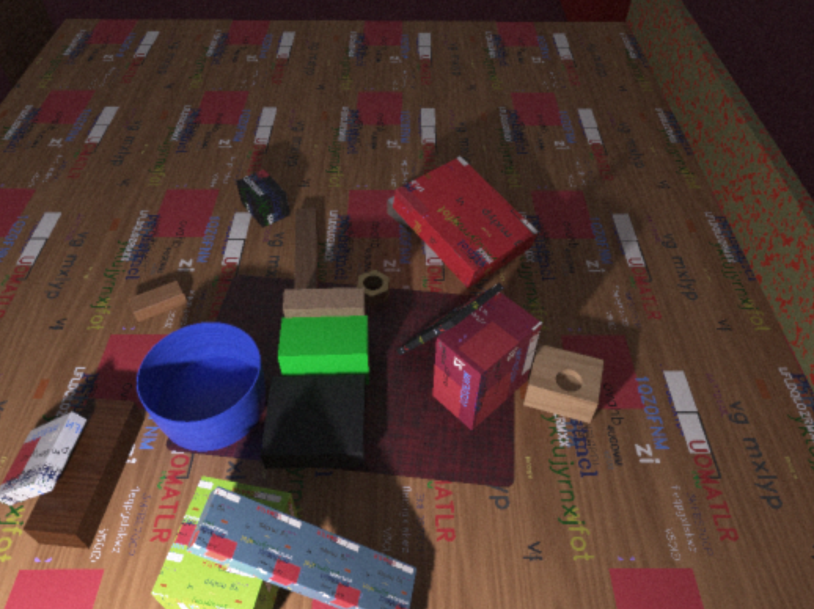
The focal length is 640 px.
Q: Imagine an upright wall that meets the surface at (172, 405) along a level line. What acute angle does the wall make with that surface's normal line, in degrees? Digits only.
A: 0
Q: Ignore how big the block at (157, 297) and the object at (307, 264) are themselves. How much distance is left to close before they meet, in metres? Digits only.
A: 0.134
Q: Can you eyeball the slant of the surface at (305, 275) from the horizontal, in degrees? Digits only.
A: 0
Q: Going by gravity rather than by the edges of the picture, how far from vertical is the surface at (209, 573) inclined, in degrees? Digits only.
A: 90
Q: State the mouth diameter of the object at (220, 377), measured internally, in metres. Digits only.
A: 0.120
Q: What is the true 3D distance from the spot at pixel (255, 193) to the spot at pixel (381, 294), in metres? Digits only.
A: 0.239
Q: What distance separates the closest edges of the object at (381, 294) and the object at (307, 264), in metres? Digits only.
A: 0.049
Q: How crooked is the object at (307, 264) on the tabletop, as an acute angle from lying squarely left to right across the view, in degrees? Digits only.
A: 84
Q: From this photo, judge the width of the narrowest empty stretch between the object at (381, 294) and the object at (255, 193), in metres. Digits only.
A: 0.170
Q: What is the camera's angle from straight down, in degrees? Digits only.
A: 40
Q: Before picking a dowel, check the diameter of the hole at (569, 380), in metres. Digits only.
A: 0.028
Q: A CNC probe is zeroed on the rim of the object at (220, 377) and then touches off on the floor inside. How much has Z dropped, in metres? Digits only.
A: 0.058
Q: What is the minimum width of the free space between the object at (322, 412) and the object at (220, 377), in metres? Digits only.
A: 0.006
